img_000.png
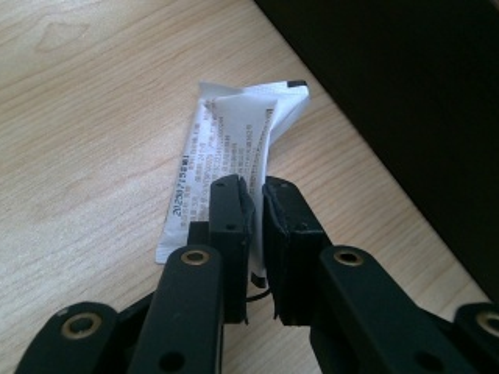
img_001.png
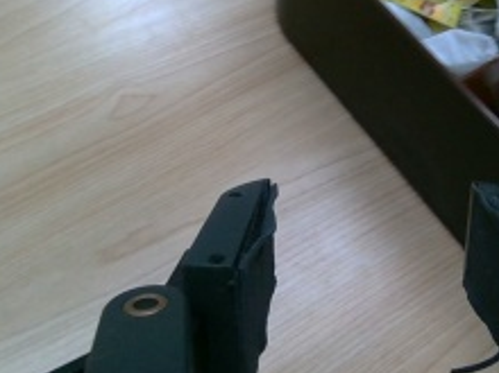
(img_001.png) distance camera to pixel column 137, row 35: 241 millimeters
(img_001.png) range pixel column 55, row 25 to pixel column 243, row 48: 86 millimeters
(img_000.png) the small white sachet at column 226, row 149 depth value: 107 millimeters
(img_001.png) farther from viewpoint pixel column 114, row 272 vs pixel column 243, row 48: pixel column 243, row 48
